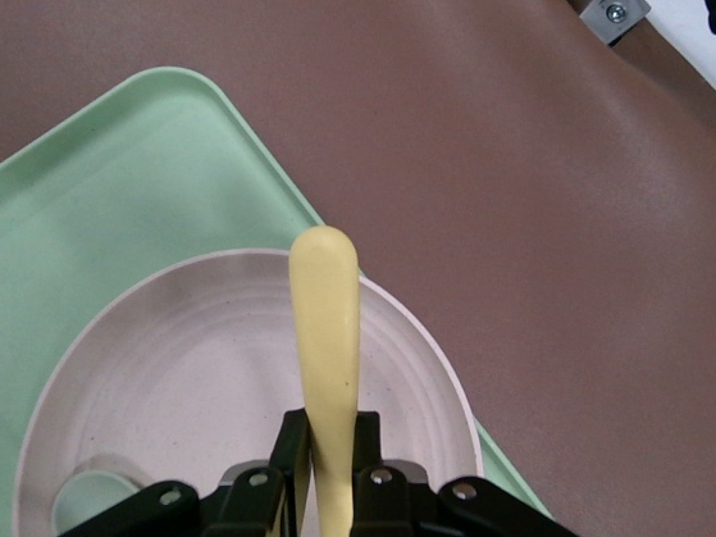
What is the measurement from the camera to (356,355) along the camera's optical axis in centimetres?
14.4

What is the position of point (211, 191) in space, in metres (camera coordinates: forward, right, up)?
(0.255, -0.075, 0.039)

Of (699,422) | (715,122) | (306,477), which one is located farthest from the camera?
(715,122)

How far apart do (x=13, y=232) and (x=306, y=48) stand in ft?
0.584

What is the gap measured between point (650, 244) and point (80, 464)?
0.307 metres

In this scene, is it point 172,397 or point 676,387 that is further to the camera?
point 676,387

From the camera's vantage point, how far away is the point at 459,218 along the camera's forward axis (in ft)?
0.864

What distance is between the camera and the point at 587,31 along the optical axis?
28.1 centimetres

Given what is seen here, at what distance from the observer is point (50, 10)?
0.267 metres

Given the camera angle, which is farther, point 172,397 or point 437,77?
point 437,77

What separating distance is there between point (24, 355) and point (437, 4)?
0.284 meters

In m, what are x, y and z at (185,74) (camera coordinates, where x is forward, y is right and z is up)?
(0.253, -0.089, 0.099)

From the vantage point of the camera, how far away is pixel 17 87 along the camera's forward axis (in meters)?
0.260

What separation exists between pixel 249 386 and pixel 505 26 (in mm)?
241

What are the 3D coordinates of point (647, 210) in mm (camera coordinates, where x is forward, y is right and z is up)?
(269, 160, 32)

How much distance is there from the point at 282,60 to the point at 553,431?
24.3 centimetres

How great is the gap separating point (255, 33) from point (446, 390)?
0.704ft

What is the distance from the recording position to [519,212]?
265 mm

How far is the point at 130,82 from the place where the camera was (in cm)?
24.8

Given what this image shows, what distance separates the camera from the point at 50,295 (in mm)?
242

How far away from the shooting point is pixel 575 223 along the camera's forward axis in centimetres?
26.6

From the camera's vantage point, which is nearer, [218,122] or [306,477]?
[306,477]

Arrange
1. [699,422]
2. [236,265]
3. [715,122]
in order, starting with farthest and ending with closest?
[715,122]
[699,422]
[236,265]
